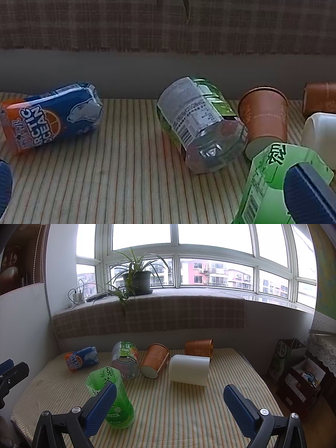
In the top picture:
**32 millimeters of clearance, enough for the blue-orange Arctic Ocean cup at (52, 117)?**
No.

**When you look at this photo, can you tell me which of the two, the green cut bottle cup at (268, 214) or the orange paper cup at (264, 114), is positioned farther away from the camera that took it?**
orange paper cup

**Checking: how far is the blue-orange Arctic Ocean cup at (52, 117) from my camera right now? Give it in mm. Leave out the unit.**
382

